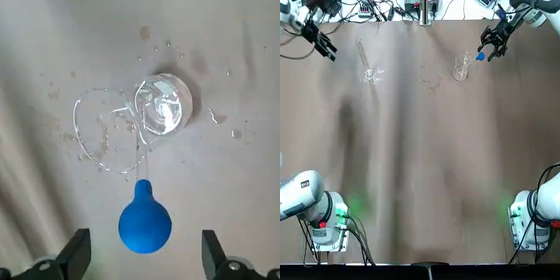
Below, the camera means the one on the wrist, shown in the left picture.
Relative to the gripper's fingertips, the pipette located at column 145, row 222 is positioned 0.000 m left, 0.014 m up and 0.011 m back.
